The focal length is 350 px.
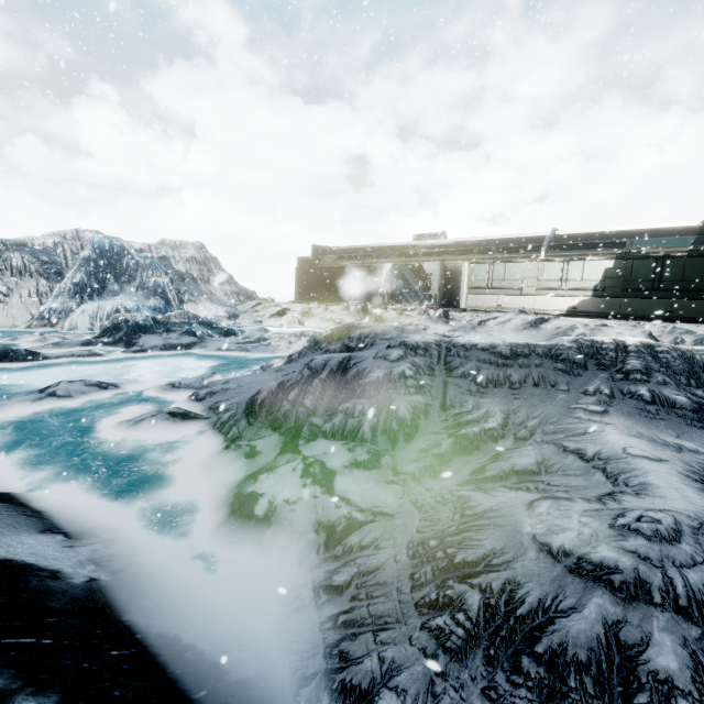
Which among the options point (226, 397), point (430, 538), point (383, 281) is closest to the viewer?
point (430, 538)

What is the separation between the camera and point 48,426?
20.2ft

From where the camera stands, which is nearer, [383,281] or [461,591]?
[461,591]

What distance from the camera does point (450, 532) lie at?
2551 mm

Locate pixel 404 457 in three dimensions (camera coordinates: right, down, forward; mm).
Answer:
(591, 1187, 3979)

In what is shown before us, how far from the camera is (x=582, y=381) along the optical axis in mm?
4477

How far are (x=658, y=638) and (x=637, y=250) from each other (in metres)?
19.8

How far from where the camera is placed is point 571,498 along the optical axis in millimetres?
2486

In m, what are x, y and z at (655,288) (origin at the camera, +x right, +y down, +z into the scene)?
(13.49, -2.81, 15.66)

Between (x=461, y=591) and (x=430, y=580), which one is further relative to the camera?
(x=430, y=580)

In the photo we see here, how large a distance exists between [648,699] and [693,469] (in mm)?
2179

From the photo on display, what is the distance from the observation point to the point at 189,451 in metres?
5.01

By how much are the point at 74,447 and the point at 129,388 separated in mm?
2390

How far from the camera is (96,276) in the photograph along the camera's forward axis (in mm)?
20672

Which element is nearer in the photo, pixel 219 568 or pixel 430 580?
pixel 430 580

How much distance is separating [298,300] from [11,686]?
2760cm

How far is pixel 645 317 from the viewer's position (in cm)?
1600

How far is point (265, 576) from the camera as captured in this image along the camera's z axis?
2908mm

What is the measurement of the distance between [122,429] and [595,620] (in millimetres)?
6057

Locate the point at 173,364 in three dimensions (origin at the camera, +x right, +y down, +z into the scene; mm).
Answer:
(-5594, 396, 11016)

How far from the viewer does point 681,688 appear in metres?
1.51

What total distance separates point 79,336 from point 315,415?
1454 centimetres

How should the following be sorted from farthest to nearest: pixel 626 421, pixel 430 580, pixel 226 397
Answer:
pixel 226 397 → pixel 626 421 → pixel 430 580
